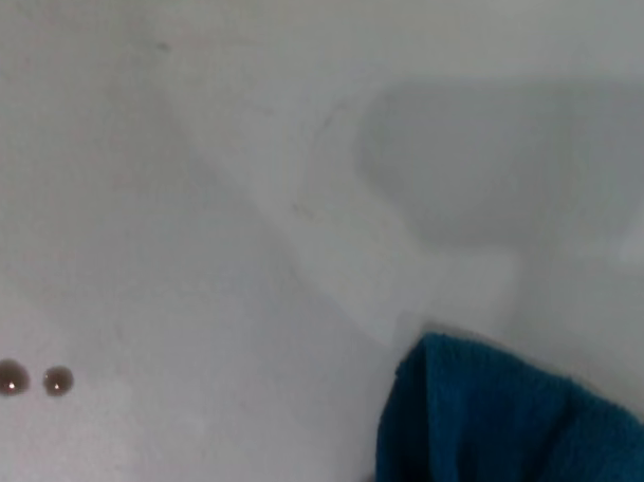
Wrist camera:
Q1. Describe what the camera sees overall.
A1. The view shows a pale grey, slightly marked surface with soft shadows across it. A piece of blue fabric enters from the lower right, and two small dark round spots with bright glints are at the left edge.

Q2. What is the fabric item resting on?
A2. The fabric is on a pale grey surface.

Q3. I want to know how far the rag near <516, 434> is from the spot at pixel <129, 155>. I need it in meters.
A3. 0.143 m

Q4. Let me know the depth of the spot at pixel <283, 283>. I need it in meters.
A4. 0.198 m

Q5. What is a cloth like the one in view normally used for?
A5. Wiping or drying things

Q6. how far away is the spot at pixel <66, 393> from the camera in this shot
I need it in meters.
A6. 0.185 m

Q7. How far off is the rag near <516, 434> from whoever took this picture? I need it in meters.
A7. 0.192 m

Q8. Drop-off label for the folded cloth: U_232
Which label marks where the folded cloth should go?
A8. The folded cloth should go to U_232.

